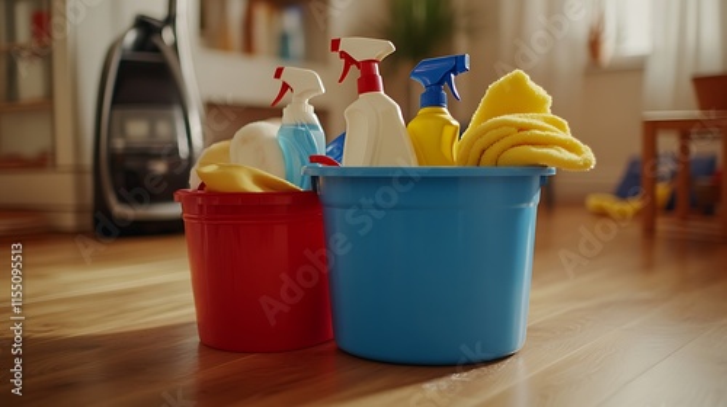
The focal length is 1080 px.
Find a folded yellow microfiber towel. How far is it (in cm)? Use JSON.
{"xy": [519, 130], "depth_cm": 135.2}
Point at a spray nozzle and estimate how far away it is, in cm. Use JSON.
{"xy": [362, 58], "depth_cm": 142.2}
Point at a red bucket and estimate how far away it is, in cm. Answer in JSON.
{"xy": [258, 269], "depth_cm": 141.6}
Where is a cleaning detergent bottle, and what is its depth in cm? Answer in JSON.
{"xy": [372, 109], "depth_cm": 138.8}
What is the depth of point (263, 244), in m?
1.41
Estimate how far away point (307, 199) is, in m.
1.43
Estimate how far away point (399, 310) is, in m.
1.35
